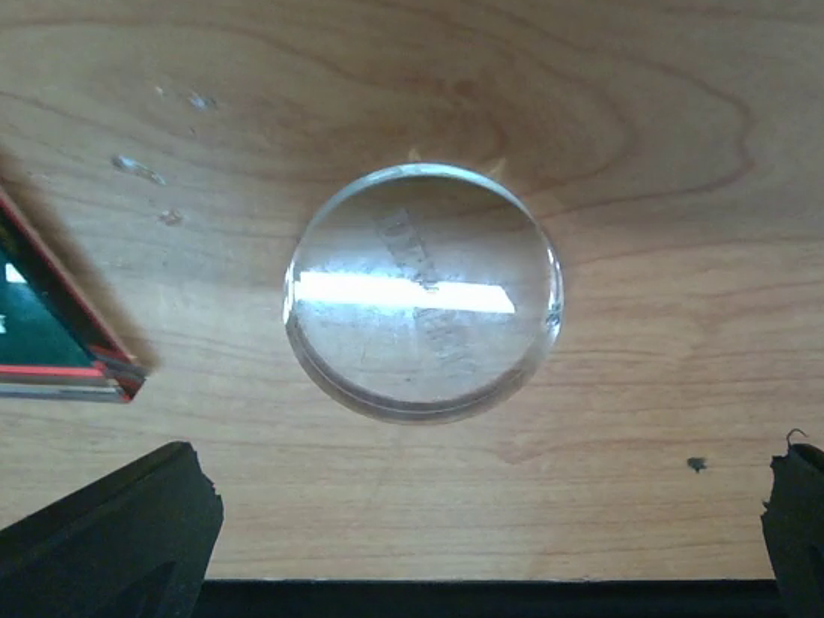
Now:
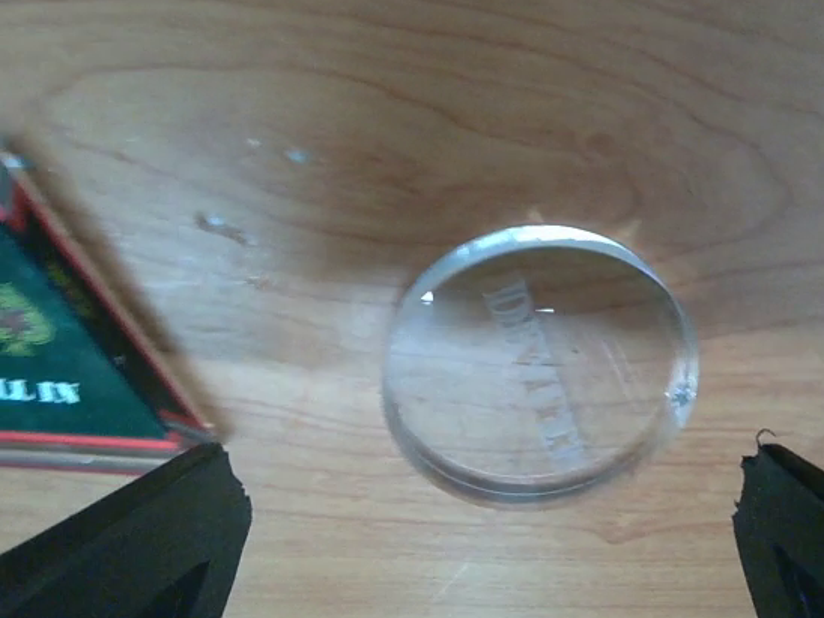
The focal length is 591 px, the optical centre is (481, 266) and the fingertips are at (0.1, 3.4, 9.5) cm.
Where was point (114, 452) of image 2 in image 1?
[44, 381]
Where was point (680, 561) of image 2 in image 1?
[574, 478]
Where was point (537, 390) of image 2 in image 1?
[426, 312]
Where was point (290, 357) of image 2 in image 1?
[204, 288]
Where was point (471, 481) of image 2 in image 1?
[374, 402]
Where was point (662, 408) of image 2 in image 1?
[538, 328]
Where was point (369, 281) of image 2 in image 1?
[271, 217]
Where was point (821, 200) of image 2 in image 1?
[662, 139]
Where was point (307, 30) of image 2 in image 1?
out of view
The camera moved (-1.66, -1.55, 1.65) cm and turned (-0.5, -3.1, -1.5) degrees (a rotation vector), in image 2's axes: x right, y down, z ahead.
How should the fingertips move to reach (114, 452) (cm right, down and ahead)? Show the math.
In image 1: (44, 381)
Lens distortion: small
Without the rotation = (44, 381) rotated by (0.5, 3.1, 1.5) degrees = (90, 361)
Parallax in y = 361 - 452 = -91 px
Pixels from centre = 361 - 266 = 95 px
Depth = (focal length * move down - pixels from centre * move ahead) / parallax = (591 * (-1.55) - 95 * 1.65) / (-91) = (-916.05 - 156.75) / (-91) = -1072.8 / (-91) = 11.8 cm
Right of the camera = (x - centre x) * depth / focal length = (114 - 481) * 11.8 / 591 = -7.3 cm
Down from the camera = (y - centre y) * depth / focal length = (452 - 266) * 11.8 / 591 = 3.7 cm
Offset = (right, down, depth) - fingertips = (-7.3, 3.7, 11.8) - (0.1, 3.4, 9.5) = (-7.4, 0.3, 2.3) cm
Between the fingers? no
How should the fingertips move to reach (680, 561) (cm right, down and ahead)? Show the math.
In image 1: (574, 478)
Lens distortion: small
Without the rotation = (574, 478) rotated by (0.5, 3.1, 1.5) degrees = (601, 477)
Parallax in y = 477 - 561 = -84 px
Pixels from centre = 477 - 266 = 211 px
Depth = (focal length * move down - pixels from centre * move ahead) / parallax = (591 * (-1.55) - 211 * 1.65) / (-84) = (-916.05 - 348.15) / (-84) = -1264.2 / (-84) = 15.1 cm
Right of the camera = (x - centre x) * depth / focal length = (680 - 481) * 15.1 / 591 = 5.1 cm
Down from the camera = (y - centre y) * depth / focal length = (561 - 266) * 15.1 / 591 = 7.5 cm
Offset = (right, down, depth) - fingertips = (5.1, 7.5, 15.1) - (0.1, 3.4, 9.5) = (5.0, 4.1, 5.6) cm
Between the fingers? no
